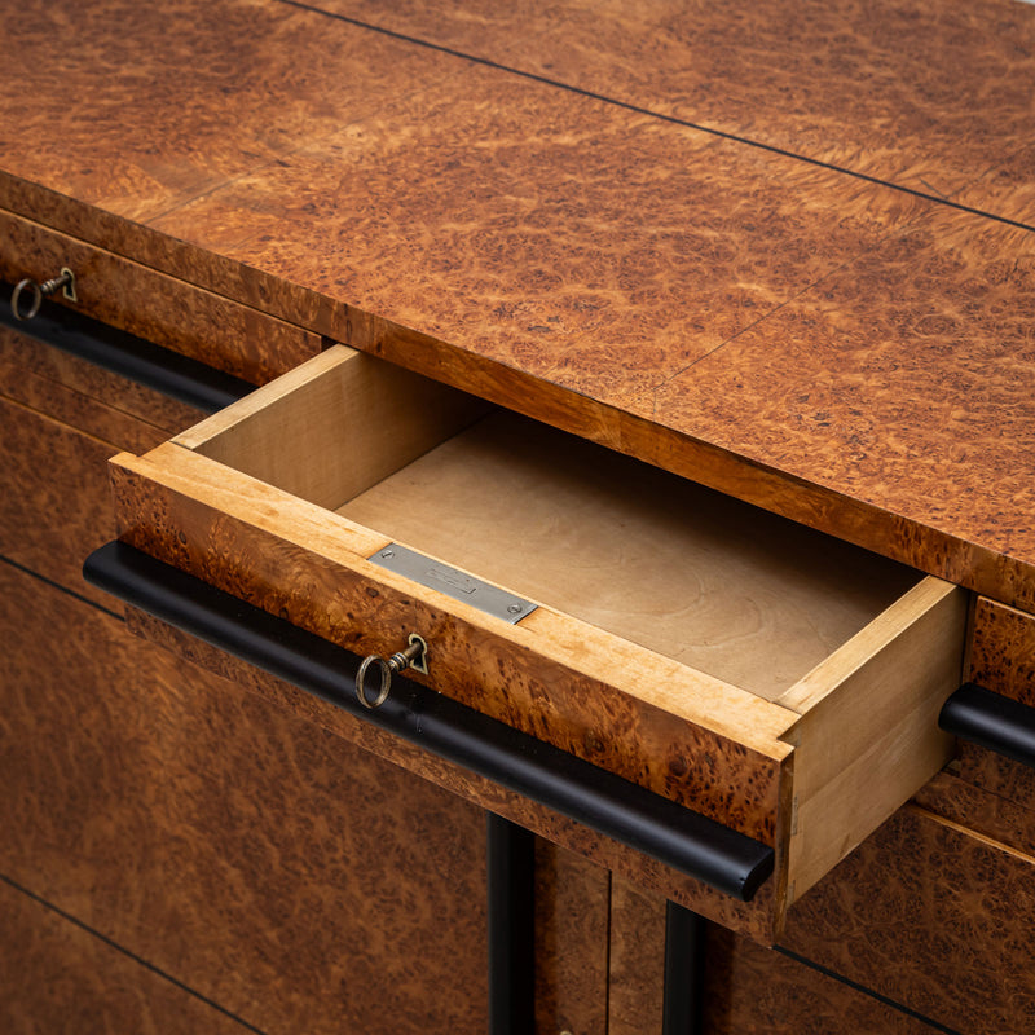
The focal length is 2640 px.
1. Work out how far the black lacquered handle at column 440, row 723 is from the camera's viewpoint. (Unit: cm) A rough figure will do. Tell me briefly.
143 centimeters, roughly.
2. Work out how far the spot at pixel column 796, row 712 is from the camera's viewpoint. (Unit: cm) A rough figure will do. Tell me briefly.
131 centimeters, roughly.
3. Work out how far the spot at pixel column 393, row 349 is from the camera's viewpoint. (Unit: cm) A rough figure will do. Tell me briefly.
160 centimeters, roughly.
4. Work out how far the spot at pixel column 1017, row 308 is from the camera's viewpoint. (Unit: cm) A rough figure will do. Tell me briefly.
159 centimeters, roughly.
